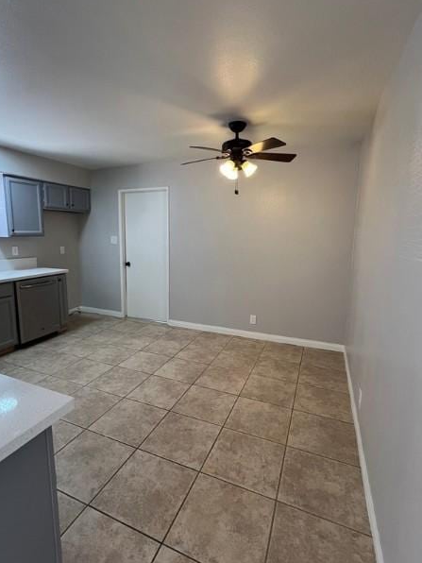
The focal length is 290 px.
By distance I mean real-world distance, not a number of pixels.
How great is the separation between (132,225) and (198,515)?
151 inches

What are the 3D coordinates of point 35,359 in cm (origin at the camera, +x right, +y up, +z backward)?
(-201, -89, -314)

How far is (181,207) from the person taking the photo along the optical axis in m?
4.04

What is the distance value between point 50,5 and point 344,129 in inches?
101

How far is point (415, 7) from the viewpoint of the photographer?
1324 mm

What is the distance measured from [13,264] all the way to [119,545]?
365 cm

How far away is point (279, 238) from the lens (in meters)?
3.66

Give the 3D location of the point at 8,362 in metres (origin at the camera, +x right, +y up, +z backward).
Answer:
(-2.25, -0.89, -3.03)

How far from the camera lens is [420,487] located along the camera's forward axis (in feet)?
3.30

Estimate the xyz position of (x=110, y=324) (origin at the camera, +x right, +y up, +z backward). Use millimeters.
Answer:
(-1584, -670, -4410)

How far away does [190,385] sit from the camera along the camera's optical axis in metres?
2.75

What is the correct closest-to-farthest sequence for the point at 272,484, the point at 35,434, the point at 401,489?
the point at 35,434 < the point at 401,489 < the point at 272,484

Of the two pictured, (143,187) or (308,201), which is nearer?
(308,201)

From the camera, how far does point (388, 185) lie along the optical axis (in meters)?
1.77

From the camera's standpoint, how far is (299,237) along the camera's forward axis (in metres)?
3.59

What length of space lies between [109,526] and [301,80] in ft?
9.23

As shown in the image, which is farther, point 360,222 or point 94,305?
point 94,305

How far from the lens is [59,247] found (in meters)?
4.51

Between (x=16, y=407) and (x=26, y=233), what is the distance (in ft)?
11.3

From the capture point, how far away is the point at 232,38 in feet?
4.88

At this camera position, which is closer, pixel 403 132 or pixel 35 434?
pixel 35 434

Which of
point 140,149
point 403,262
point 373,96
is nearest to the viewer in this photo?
point 403,262

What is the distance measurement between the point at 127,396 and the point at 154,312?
7.03 ft
